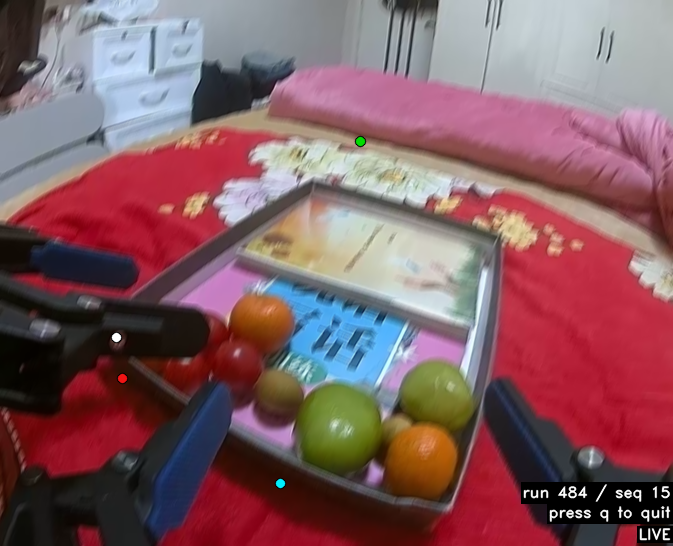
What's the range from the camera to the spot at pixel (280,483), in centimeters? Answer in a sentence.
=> The spot at pixel (280,483) appears at a camera distance of 16.3 cm.
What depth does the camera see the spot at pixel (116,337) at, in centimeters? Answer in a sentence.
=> The spot at pixel (116,337) has a depth from the camera of 8.9 cm.
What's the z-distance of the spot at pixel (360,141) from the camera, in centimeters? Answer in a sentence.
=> The camera sees the spot at pixel (360,141) at a depth of 72.0 cm.
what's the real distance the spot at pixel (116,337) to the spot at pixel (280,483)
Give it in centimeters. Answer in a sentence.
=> In the real scene, the spot at pixel (116,337) and the spot at pixel (280,483) are separated by 12.0 cm, point to point.
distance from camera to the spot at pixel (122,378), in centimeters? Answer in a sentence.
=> Along the camera's viewing axis, the spot at pixel (122,378) is 20.1 cm out.
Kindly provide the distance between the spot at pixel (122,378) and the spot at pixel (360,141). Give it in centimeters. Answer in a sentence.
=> The distance separating the spot at pixel (122,378) and the spot at pixel (360,141) is roughly 64.6 cm.
